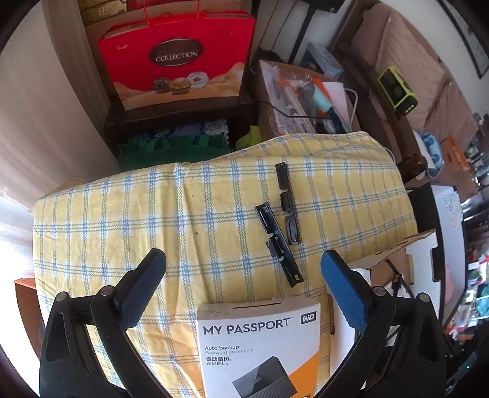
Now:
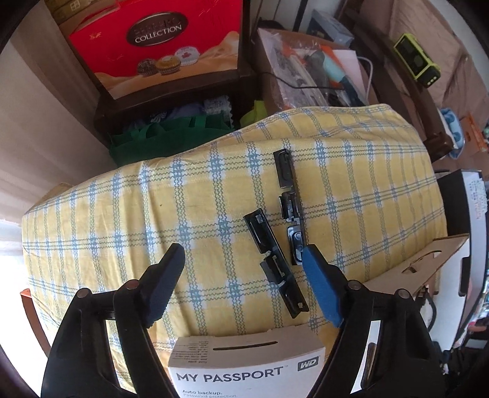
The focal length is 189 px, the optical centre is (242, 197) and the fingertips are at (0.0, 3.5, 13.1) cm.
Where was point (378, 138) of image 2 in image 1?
[353, 158]
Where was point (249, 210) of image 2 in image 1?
[258, 203]
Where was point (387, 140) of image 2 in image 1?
[361, 159]
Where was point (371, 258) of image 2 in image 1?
[348, 245]
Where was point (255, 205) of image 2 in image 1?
[262, 200]
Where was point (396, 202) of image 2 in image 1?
[367, 206]
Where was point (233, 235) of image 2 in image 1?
[246, 221]
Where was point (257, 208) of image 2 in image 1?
[264, 201]
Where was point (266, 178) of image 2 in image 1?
[269, 182]
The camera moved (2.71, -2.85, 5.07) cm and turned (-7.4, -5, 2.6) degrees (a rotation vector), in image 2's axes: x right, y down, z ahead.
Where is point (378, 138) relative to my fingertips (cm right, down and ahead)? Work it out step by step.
Same point in image 1: (353, 158)
Lens distortion: too large to triangulate
Depth: about 15.6 cm
Right of the camera: about 14.4 cm
Down from the camera: about -6.3 cm
From the fingertips = (right, down, depth) - fingertips = (14.4, -6.3, 15.6) - (0.0, 3.5, 13.1) = (14.4, -9.8, 2.5) cm
Would the fingertips close on that exact spot? no
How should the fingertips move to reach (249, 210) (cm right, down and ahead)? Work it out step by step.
Same point in image 1: (258, 203)
Lens distortion: small
Without the rotation = (258, 203) rotated by (7.4, 5, -2.6) degrees = (275, 177)
Parallax in y = 177 - 210 = -33 px
Pixels from centre = 177 - 197 = -20 px
Depth = (focal length * move down - pixels from centre * move ahead) / parallax = (189 * (-2.85) - (-20) * 5.07) / (-33) = (-538.65 - (-101.4)) / (-33) = -437.25 / (-33) = 13.2 cm
Right of the camera = (x - centre x) * depth / focal length = (249 - 242) * 13.2 / 189 = 0.5 cm
Down from the camera = (y - centre y) * depth / focal length = (210 - 197) * 13.2 / 189 = 0.9 cm
From the fingertips = (right, down, depth) - fingertips = (0.5, 0.9, 13.2) - (0.0, 3.5, 13.1) = (0.5, -2.6, 0.1) cm
Would the fingertips close on that exact spot? no
